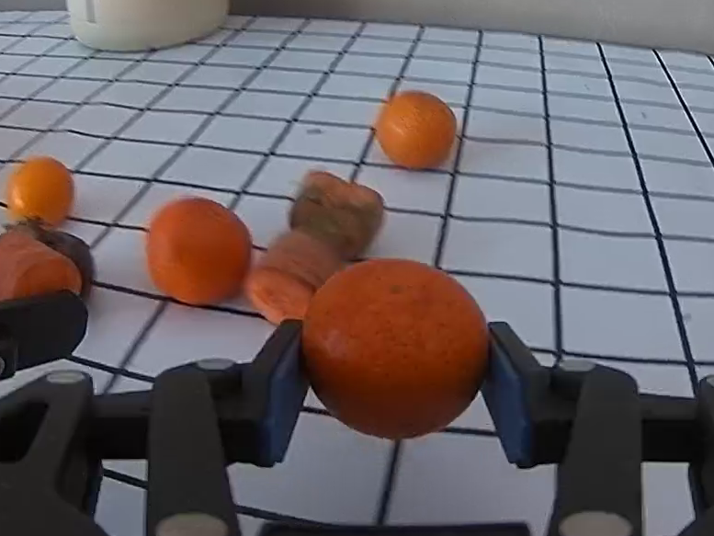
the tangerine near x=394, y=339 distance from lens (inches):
5
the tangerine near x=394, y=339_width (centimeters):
3
